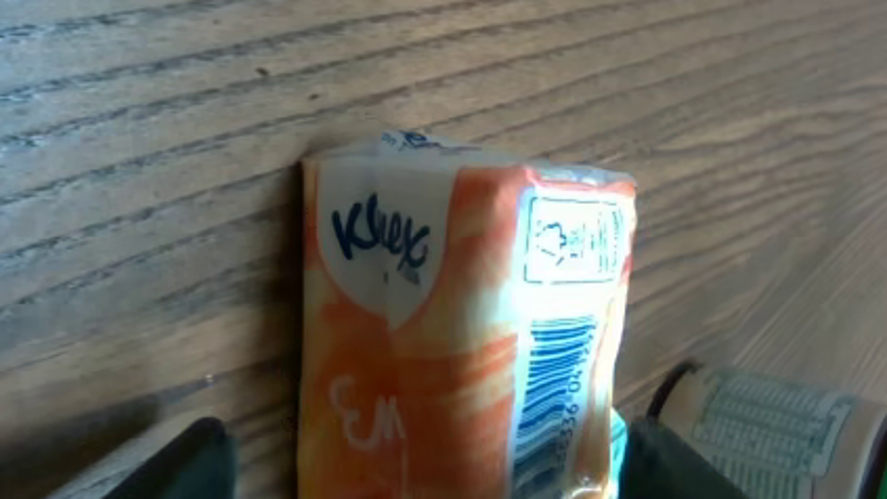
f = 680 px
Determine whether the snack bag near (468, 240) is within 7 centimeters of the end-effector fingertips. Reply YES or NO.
YES
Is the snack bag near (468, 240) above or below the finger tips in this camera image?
above
